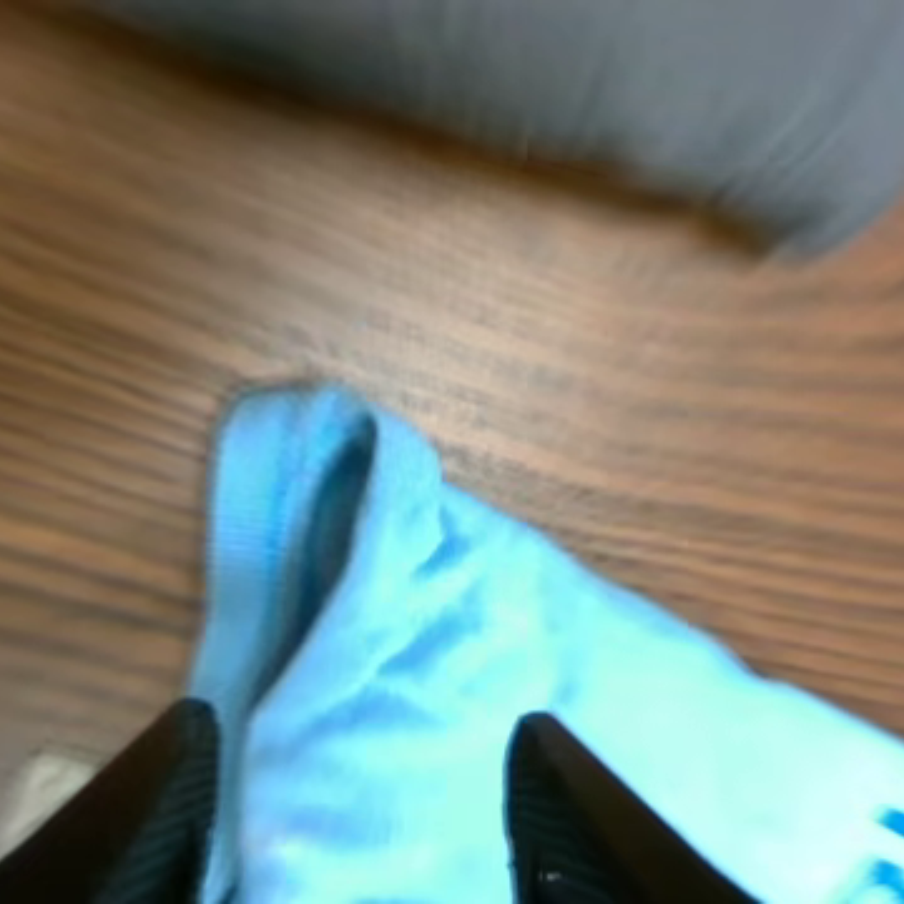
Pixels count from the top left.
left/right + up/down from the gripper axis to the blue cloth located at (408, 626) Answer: 8 mm to the right; 28 mm down
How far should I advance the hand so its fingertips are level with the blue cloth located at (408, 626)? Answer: 57 mm
